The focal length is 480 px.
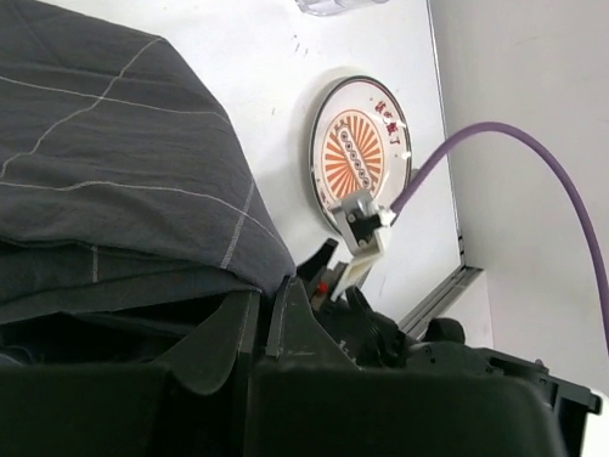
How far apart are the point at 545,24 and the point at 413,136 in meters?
0.238

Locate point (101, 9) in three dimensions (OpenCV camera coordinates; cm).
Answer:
(-15.6, -16.9, 36.0)

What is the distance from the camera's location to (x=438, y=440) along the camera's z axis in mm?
31

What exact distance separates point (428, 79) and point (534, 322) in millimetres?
476

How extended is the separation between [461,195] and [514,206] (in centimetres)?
9.3

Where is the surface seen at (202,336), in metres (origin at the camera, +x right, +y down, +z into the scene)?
(-0.020, 0.021, 0.094)

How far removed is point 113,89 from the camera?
27.1cm

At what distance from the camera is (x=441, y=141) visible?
0.762m

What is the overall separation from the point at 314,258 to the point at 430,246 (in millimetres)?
402

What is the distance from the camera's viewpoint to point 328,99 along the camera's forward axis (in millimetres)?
527

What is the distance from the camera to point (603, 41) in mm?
646

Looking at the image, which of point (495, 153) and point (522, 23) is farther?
point (495, 153)

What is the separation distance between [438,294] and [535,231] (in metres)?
0.193

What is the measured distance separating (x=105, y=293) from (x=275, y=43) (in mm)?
387

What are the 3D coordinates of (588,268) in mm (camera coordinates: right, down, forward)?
(452, 63, 769)

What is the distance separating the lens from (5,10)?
0.284 meters

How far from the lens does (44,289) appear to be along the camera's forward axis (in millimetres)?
182

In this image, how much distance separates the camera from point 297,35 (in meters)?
0.517

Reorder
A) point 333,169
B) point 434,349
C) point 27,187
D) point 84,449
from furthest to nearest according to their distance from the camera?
point 333,169 → point 434,349 → point 27,187 → point 84,449

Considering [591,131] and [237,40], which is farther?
[591,131]

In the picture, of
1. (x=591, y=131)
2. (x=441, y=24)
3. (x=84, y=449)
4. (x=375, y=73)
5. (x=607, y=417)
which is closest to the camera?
(x=84, y=449)

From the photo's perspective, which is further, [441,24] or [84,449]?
[441,24]

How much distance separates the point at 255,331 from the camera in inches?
4.26
